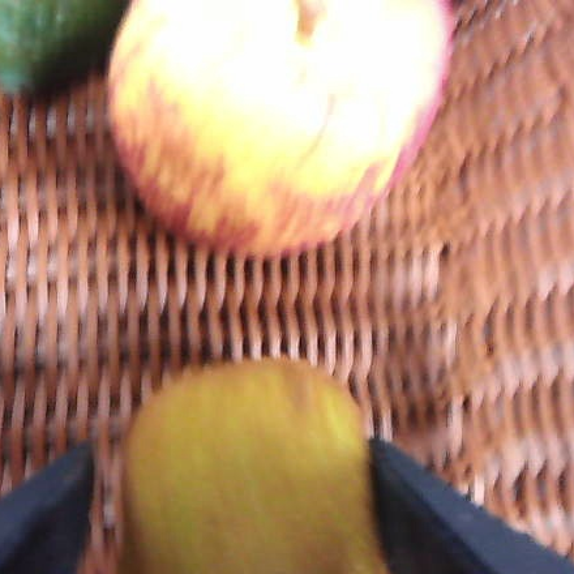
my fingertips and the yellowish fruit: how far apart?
19 mm.

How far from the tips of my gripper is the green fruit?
105 mm.

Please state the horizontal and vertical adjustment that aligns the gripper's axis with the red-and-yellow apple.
7 mm to the right, 67 mm up.

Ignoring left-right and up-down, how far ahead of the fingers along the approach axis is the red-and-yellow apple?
6 mm.

